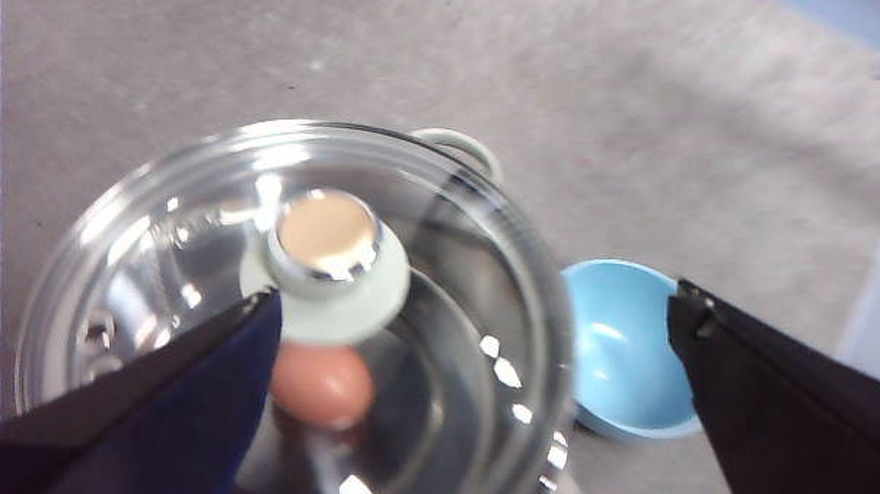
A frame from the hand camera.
### how far should the hand go to the side and up or down to be in front of the brown egg
I need it in cm. Positive means right and down.
(-8.1, 15.6)

### How far up or down in the gripper frame must the TCP shift to be aligned with the lid @ (464, 344) (cm)? Count down as positive.
16.5

### what sideways move puts the gripper in line with the lid @ (464, 344) (cm)? Positive means right.
-0.8

